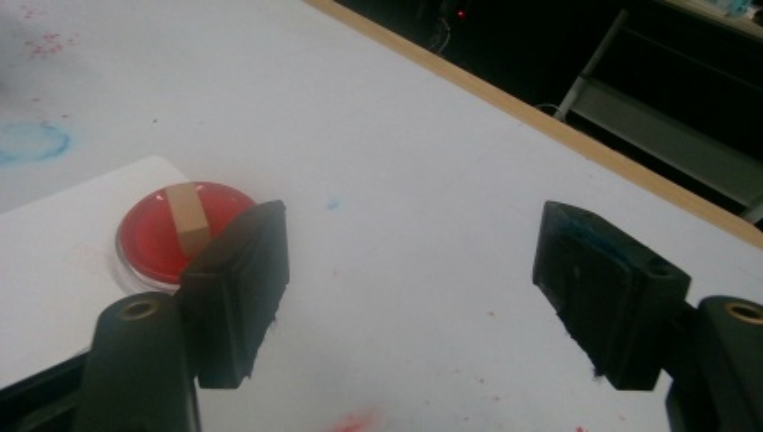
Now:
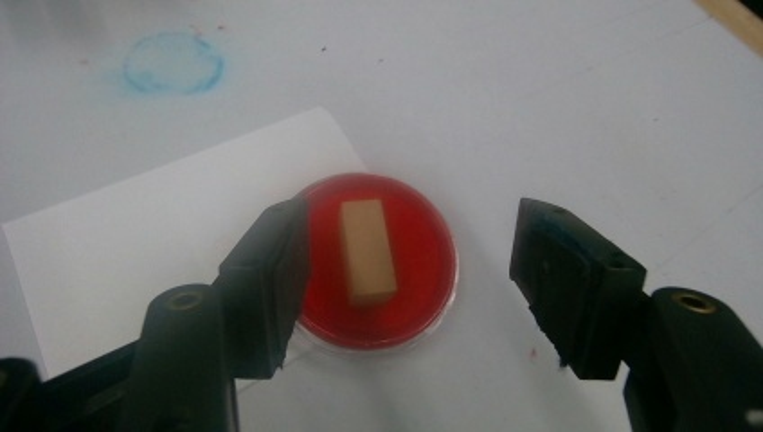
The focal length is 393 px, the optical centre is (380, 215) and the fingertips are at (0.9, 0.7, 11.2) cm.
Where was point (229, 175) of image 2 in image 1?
[80, 205]
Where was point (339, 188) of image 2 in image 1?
[166, 192]
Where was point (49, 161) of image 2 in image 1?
out of view
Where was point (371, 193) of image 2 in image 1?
[190, 190]
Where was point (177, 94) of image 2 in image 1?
[27, 161]
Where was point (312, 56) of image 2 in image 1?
[145, 126]
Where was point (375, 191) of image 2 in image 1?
[193, 189]
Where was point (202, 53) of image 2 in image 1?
[49, 133]
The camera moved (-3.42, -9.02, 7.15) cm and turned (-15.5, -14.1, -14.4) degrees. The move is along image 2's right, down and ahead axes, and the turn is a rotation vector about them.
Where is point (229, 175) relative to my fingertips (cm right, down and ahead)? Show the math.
Match in image 1: (80, 205)
Lens distortion: small
Corrected for the turn = (80, 205) rotated by (15.5, 14.1, 14.4) degrees = (220, 46)
Parallax in y = 46 - 175 = -129 px
Pixels from centre = 46 - 215 = -169 px
Depth = (focal length * move down - pixels from centre * move ahead) / parallax = (393 * (-9.02) - (-169) * 7.15) / (-129) = (-3544.86 - (-1208.35)) / (-129) = -2336.51 / (-129) = 18.1 cm
Right of the camera = (x - centre x) * depth / focal length = (229 - 380) * 18.1 / 393 = -7.0 cm
Down from the camera = (y - centre y) * depth / focal length = (175 - 215) * 18.1 / 393 = -1.8 cm
From the fingertips = (right, down, depth) - fingertips = (-7.0, -1.8, 18.1) - (0.9, 0.7, 11.2) = (-7.9, -2.5, 6.9) cm
Would the fingertips close on that exact spot? no
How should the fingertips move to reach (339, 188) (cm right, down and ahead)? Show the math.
Match in image 1: (166, 192)
Lens distortion: small
Corrected for the turn = (166, 192) rotated by (15.5, 14.1, 14.4) degrees = (293, 48)
Parallax in y = 48 - 188 = -140 px
Pixels from centre = 48 - 215 = -167 px
Depth = (focal length * move down - pixels from centre * move ahead) / parallax = (393 * (-9.02) - (-167) * 7.15) / (-140) = (-3544.86 - (-1194.05)) / (-140) = -2350.81 / (-140) = 16.8 cm
Right of the camera = (x - centre x) * depth / focal length = (339 - 380) * 16.8 / 393 = -1.8 cm
Down from the camera = (y - centre y) * depth / focal length = (188 - 215) * 16.8 / 393 = -1.2 cm
From the fingertips = (right, down, depth) - fingertips = (-1.8, -1.2, 16.8) - (0.9, 0.7, 11.2) = (-2.7, -1.9, 5.6) cm
Would the fingertips close on that exact spot? no
